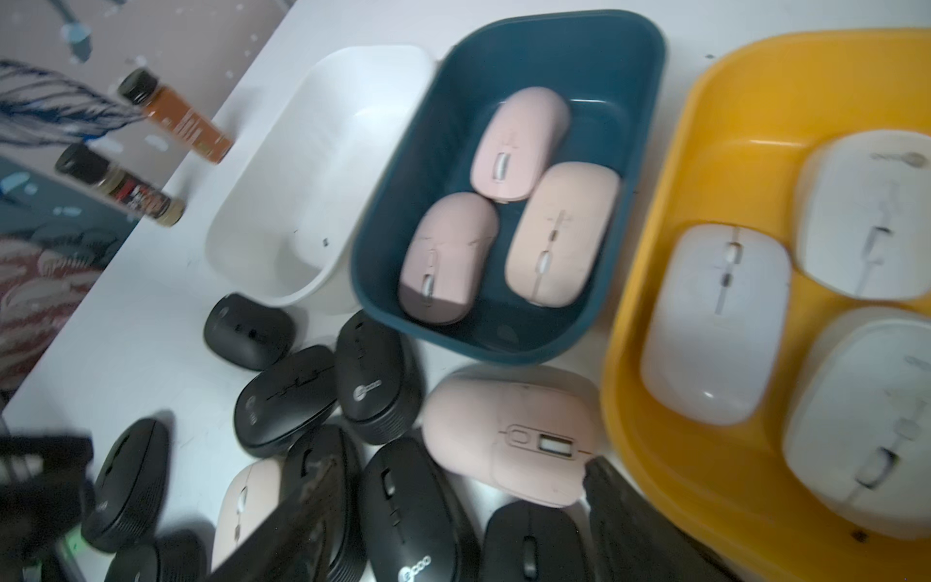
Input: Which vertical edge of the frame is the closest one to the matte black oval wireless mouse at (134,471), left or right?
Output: left
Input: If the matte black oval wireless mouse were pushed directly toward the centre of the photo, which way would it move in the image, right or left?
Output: right
